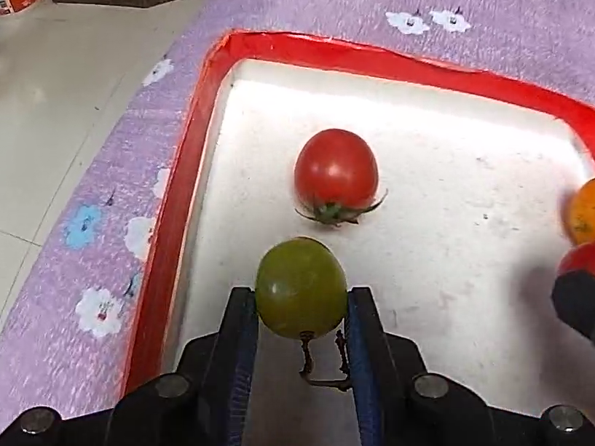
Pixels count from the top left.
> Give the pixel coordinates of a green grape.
(x=300, y=295)
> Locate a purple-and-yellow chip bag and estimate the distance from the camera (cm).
Not found.
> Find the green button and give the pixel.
Not in the image.
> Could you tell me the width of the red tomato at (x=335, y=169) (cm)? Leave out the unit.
3.1
